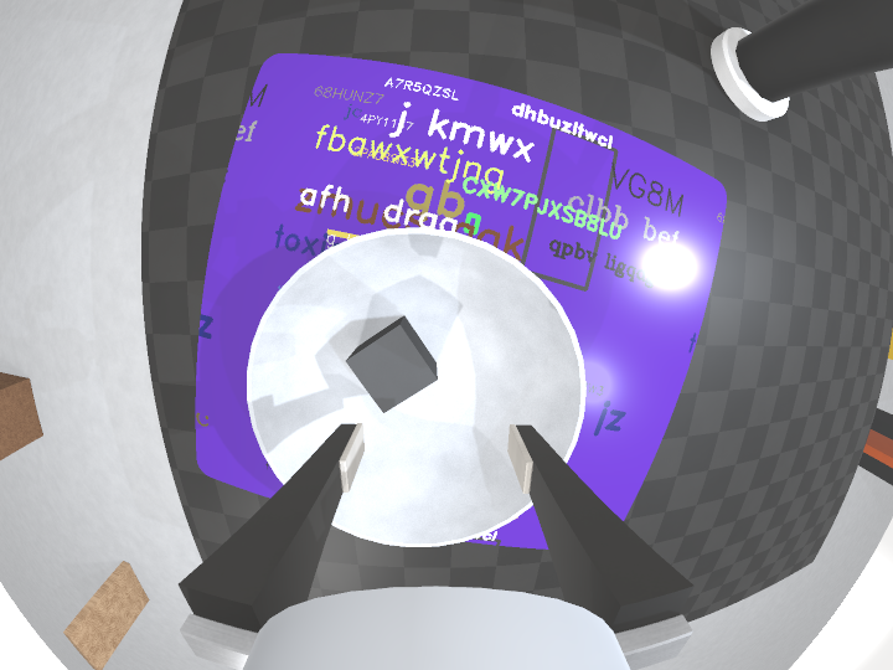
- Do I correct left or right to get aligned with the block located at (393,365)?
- Left
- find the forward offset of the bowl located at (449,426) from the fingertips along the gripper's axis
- 9.2 centimeters
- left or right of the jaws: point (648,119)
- Right
